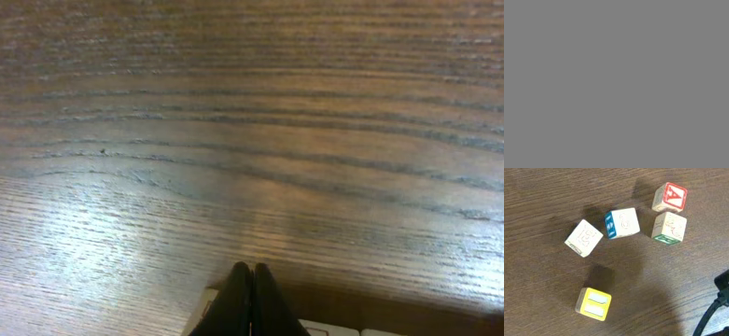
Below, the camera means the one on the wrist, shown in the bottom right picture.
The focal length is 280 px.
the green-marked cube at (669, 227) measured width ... 3.9 cm.
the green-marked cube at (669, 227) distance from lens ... 34.3 cm.
